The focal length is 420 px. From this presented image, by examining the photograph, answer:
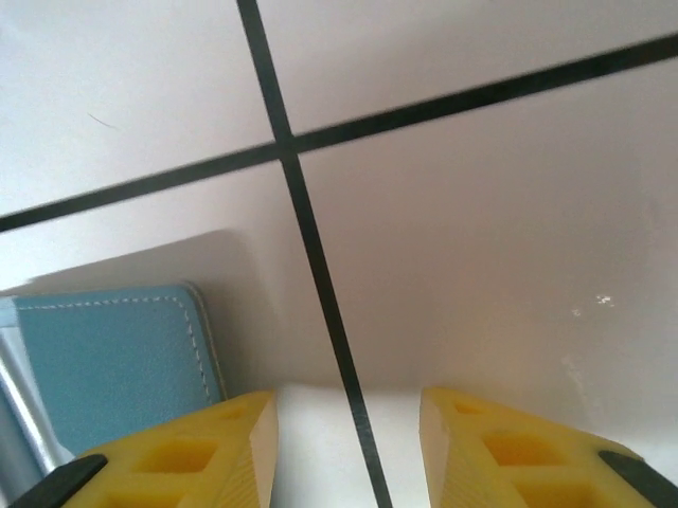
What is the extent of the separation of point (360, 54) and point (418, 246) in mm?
39

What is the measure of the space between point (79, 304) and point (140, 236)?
2.2cm

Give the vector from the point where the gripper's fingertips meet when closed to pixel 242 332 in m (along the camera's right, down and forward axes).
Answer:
(-0.025, -0.016, 0.008)

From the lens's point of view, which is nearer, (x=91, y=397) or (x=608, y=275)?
(x=608, y=275)

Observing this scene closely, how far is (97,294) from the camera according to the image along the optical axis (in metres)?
0.101

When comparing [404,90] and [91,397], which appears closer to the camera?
[404,90]

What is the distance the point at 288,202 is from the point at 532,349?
0.061 meters

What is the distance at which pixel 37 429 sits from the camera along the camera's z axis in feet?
0.408

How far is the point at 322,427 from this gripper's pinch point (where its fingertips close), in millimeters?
16

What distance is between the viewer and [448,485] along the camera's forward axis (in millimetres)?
72

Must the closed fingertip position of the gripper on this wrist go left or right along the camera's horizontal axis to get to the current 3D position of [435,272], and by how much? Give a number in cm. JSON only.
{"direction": "right", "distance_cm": 1.8}

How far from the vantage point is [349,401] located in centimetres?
10.2

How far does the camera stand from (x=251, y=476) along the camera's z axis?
0.072 metres

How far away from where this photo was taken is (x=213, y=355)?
0.327ft

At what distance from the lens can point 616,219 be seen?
0.078 m

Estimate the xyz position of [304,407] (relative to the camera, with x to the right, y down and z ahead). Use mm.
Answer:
(-9, 38, 105)

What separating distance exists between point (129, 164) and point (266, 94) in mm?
36

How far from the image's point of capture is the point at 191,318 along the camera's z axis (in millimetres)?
94

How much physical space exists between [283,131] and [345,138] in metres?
0.013

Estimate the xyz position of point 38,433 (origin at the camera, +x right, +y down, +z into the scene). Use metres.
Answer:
(-0.091, 0.053, 0.125)

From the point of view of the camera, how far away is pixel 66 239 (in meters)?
0.103

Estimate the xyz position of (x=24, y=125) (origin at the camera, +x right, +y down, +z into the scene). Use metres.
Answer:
(-0.072, -0.031, 0.095)

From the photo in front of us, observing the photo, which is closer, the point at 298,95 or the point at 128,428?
the point at 298,95

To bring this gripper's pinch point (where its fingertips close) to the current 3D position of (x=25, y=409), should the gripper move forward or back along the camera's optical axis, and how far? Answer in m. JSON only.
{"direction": "forward", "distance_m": 0.030}

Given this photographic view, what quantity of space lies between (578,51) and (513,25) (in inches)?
0.47
